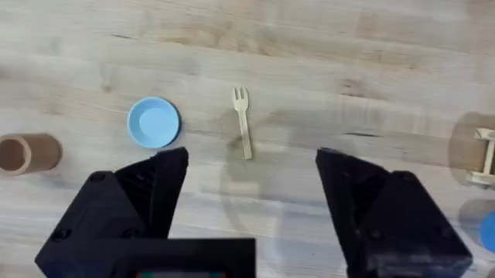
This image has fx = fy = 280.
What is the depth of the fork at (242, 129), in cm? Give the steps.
Real span ≈ 11.2 cm
Endpoints: (240, 86), (244, 158)
Span in the image = √((244 - 240)² + (158 - 86)²) = 72 px
Depth = focal length × real span / span in the image = 280 × 11.2 / 72 = 43.6 cm
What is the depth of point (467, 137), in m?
0.445
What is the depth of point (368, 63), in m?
0.443
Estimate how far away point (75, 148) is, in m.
0.442
